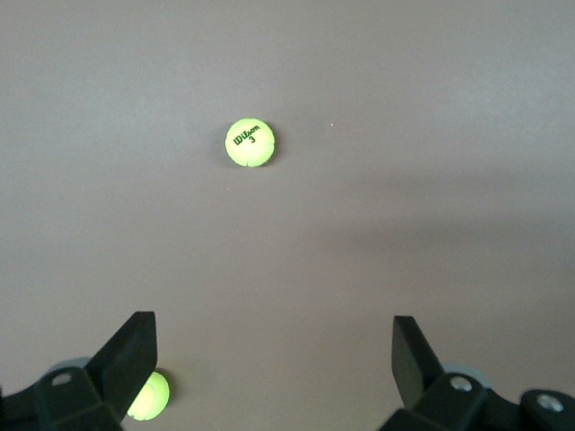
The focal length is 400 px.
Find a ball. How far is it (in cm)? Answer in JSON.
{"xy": [249, 140], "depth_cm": 54.8}
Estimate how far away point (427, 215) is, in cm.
62.3
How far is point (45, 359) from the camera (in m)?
0.643
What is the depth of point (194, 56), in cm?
59.3
